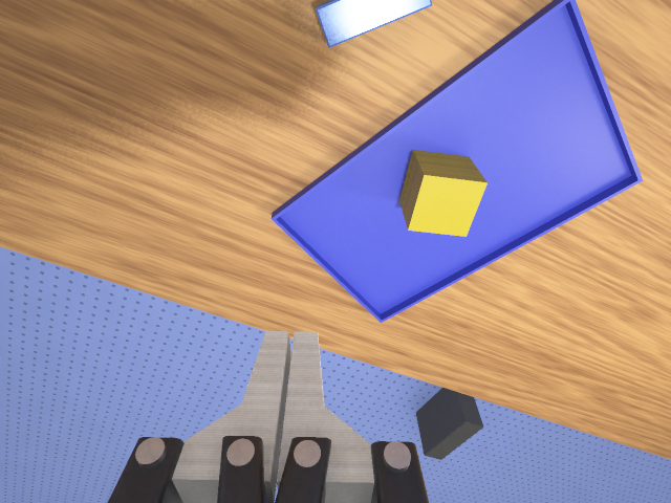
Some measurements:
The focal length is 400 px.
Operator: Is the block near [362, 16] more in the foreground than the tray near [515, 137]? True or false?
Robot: True.
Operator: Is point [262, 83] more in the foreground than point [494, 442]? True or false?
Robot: True.
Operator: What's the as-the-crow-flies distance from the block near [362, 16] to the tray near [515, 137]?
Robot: 0.179 m.
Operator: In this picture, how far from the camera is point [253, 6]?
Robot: 0.306 m.
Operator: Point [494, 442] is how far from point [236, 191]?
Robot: 2.455 m.
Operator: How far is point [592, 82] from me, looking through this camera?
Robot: 0.339 m.
